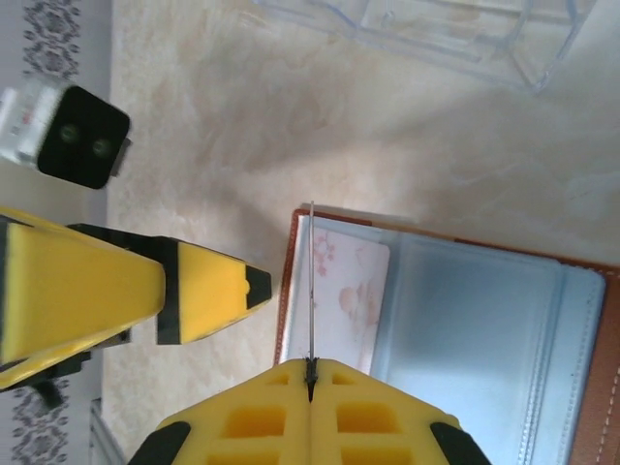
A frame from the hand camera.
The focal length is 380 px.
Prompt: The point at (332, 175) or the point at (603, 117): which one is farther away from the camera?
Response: the point at (332, 175)

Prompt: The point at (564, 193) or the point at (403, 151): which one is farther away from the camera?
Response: the point at (403, 151)

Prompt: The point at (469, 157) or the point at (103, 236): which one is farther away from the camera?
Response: the point at (103, 236)

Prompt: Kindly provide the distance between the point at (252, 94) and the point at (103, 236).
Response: 0.138 m

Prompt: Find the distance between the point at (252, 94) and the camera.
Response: 0.264 m

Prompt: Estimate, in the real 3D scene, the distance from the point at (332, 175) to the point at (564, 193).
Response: 0.108 m

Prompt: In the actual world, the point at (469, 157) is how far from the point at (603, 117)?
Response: 0.042 m

